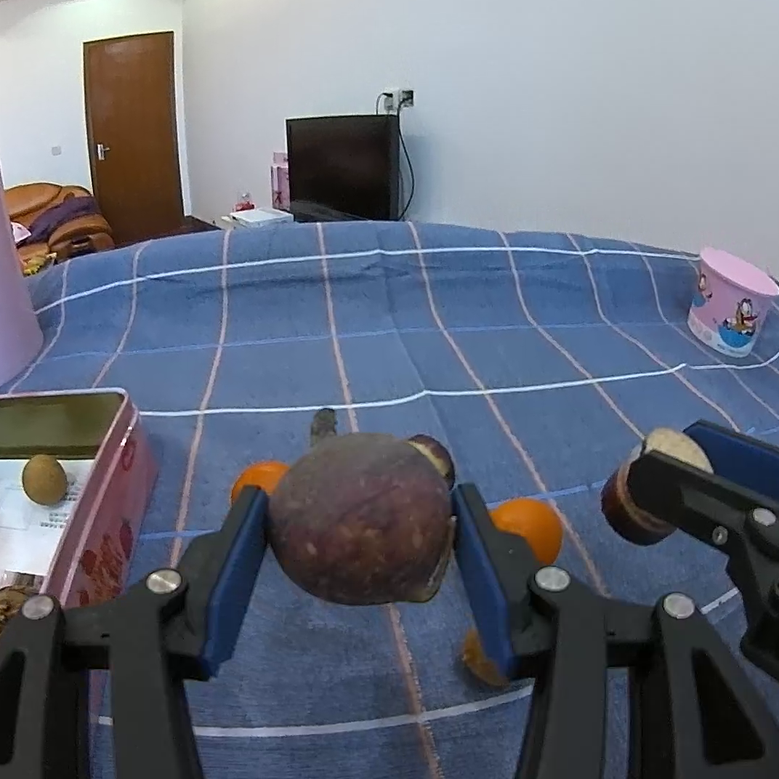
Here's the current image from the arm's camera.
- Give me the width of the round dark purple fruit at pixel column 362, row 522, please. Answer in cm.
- 4.7 cm.
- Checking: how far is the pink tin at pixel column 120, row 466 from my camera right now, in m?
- 0.174 m.
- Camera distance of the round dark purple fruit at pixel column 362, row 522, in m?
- 0.095 m.
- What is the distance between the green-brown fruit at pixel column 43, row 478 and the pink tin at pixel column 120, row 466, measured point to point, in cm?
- 5.6 cm.
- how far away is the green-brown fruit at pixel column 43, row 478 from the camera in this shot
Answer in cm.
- 18.0 cm.
